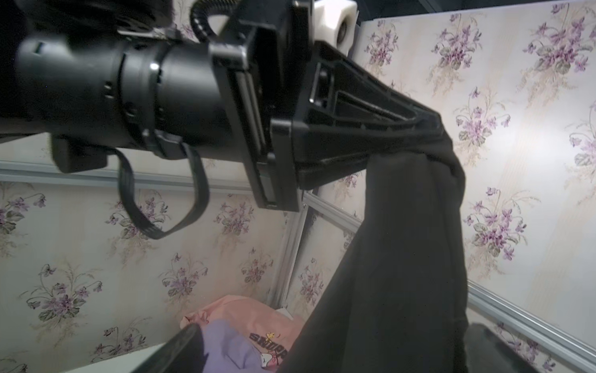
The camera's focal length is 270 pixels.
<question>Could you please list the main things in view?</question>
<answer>Robot gripper, dark cloth, pink and lilac fabrics, patterned walls, metal rails</answer>
<question>Could you estimate how far the surface at [591, 320] is from the camera?</question>
<answer>39.4 cm</answer>
<question>How much farther than the lilac garment at [229, 369] is the salmon-pink shirt at [242, 315] from the camera?</question>
<answer>19.3 cm</answer>
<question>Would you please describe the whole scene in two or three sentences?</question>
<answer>A black robotic gripper is holding up a piece of dark fabric. Behind it, pink and lilac fabrics lie in a pile near the bottom of the view. The surrounding walls have a purple floral pattern and are fitted with metal rails.</answer>
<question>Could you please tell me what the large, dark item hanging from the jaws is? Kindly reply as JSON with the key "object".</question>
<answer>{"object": "dark cloth"}</answer>
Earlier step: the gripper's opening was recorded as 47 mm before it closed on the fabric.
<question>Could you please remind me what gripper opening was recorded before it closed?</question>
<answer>The recorded gripper opening was 47 mm.</answer>
<question>Measure the lilac garment at [229, 369] to the salmon-pink shirt at [242, 315], straight line.</question>
<answer>19.5 cm</answer>
<question>Camera distance of the surface at [466, 93]?</question>
<answer>59.2 cm</answer>
